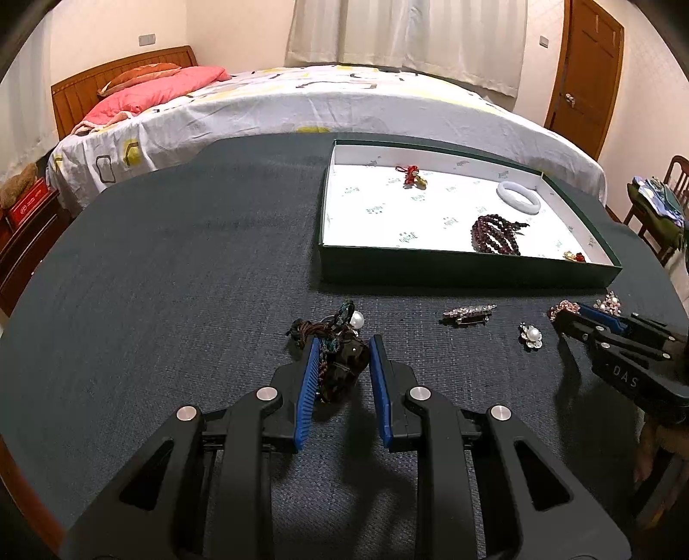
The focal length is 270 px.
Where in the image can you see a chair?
[657,225]

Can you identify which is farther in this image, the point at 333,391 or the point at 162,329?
the point at 162,329

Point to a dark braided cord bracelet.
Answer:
(340, 366)

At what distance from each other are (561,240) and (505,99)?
78.25 inches

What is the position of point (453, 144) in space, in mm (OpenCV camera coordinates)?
(226, -278, 471)

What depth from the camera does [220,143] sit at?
0.463 m

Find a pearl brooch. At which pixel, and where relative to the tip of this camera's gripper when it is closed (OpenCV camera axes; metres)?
[356,320], offset (0.007, -0.010, 0.026)

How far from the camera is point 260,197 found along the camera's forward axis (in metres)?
0.265

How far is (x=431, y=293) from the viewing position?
18.6 centimetres

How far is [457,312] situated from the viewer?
0.545 ft

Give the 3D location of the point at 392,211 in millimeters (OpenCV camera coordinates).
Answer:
(47, -65, 252)

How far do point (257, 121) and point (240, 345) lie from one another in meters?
0.539

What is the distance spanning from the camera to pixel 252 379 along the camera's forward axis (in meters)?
0.138

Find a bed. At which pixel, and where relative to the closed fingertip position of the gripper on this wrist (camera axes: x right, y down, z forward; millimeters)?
[302, 103], offset (-92, -410, 348)

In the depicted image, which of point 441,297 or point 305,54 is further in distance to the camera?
point 305,54

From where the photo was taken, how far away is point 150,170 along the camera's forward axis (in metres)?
0.551

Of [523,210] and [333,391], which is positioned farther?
[523,210]

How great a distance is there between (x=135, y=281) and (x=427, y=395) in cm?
23.9

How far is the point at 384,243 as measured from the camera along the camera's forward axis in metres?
0.218

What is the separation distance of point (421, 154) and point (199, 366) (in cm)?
33.5

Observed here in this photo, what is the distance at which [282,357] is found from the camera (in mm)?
149
